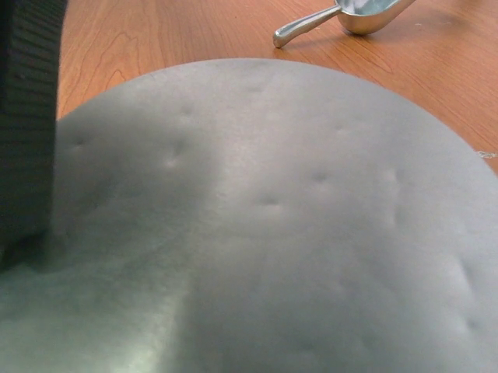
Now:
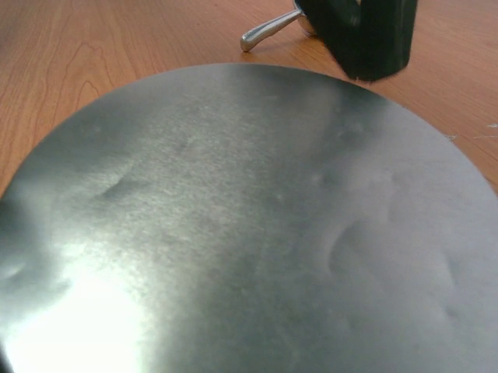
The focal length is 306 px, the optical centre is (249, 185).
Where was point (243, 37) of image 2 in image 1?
[277, 33]
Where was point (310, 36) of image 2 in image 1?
[349, 35]
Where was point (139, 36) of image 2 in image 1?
[175, 27]
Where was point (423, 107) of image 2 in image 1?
[463, 118]
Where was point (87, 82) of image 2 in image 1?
[117, 71]
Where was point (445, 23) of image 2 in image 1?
out of view
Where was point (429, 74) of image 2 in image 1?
[476, 81]
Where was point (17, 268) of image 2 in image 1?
out of view
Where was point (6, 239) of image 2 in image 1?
out of view
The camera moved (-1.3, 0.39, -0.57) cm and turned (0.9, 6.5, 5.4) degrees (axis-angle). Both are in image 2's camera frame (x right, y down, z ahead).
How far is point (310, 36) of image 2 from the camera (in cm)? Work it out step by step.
In image 1: (349, 35)
Lens distortion: small
With the camera's turn undone = (349, 35) rotated by (-0.9, -6.5, -5.4) degrees = (298, 38)
Disparity in x = 298 − 310 = -12 px
Pixels from centre = 298 − 249 = 49 px
Depth = (focal length × move right − pixels from centre × move ahead) ÷ disparity = (306 × (-1.3) − 49 × (-0.57)) ÷ (-12) = (-397.8 − (-27.93)) ÷ (-12) = -369.87 ÷ (-12) = 30.8 cm
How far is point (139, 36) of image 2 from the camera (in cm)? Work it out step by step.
In image 1: (175, 27)
Lens distortion: small
With the camera's turn undone = (175, 27) rotated by (-0.9, -6.5, -5.4) degrees = (123, 37)
Disparity in x = 123 − 139 = -16 px
Pixels from centre = 123 − 249 = -126 px
Depth = (focal length × move right − pixels from centre × move ahead) ÷ disparity = (306 × (-1.3) − (-126) × (-0.57)) ÷ (-16) = (-397.8 − 71.82) ÷ (-16) = -469.62 ÷ (-16) = 29.4 cm
